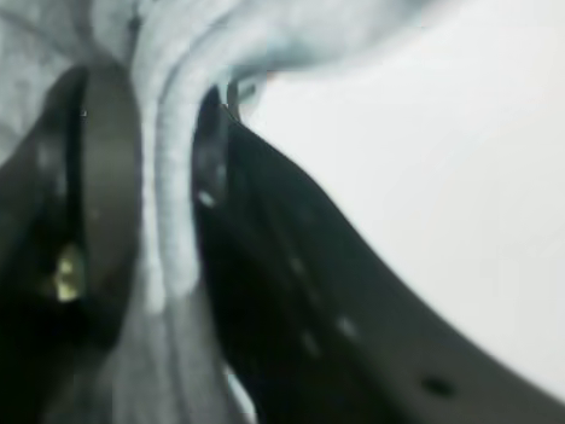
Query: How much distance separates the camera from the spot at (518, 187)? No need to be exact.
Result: 35 cm
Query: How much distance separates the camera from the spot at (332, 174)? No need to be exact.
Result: 27 cm
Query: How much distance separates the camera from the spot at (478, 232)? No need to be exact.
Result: 33 cm
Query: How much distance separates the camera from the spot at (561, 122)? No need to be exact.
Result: 36 cm
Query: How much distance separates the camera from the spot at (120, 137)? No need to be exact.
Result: 9 cm
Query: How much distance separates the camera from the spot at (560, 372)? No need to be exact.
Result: 40 cm
